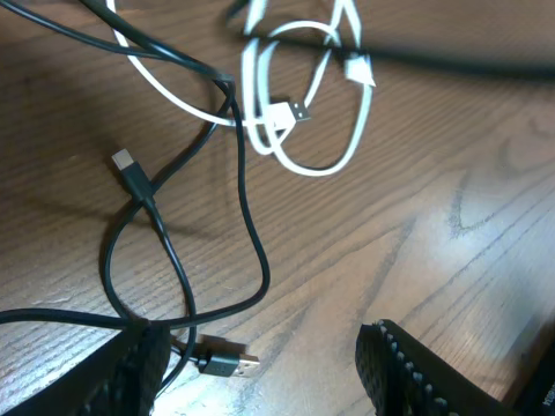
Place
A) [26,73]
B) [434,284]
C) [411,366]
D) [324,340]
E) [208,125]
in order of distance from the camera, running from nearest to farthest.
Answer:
1. [411,366]
2. [26,73]
3. [208,125]
4. [324,340]
5. [434,284]

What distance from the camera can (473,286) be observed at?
0.319 meters

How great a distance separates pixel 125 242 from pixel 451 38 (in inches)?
12.31

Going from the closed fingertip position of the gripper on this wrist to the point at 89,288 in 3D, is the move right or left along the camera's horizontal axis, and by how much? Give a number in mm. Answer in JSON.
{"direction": "left", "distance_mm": 78}

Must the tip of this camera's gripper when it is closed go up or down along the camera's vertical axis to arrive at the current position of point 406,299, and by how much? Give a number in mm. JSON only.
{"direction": "down", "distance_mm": 32}

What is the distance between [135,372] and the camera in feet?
0.226

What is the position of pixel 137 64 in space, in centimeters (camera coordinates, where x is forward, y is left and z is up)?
(17.8, 6.8, 6.9)

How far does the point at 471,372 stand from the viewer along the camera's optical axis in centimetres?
30.9

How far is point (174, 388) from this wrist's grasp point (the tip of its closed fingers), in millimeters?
108

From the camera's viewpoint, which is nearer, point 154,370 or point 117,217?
point 154,370

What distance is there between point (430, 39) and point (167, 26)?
222 mm

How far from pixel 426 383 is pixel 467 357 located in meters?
0.292

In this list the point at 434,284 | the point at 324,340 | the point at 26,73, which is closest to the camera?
the point at 26,73

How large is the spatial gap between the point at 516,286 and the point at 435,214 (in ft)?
0.449

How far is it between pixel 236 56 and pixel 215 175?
69 millimetres

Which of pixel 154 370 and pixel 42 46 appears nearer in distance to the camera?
pixel 154 370

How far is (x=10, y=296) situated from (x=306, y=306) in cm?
14.9

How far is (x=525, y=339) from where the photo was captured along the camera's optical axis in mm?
361

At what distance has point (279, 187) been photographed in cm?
21.8

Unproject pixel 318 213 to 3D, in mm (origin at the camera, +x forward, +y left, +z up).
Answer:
(233, -25, -3)

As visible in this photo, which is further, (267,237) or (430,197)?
(430,197)

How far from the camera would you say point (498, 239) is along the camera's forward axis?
0.345 metres

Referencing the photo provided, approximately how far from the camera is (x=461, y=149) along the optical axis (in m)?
0.322

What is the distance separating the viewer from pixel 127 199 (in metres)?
0.171

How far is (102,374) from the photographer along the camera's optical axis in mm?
62

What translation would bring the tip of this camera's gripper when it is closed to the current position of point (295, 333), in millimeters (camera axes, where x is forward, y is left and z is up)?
(123, -14, -39)

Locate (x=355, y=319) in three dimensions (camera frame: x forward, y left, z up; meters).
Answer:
(0.244, -0.050, -0.072)
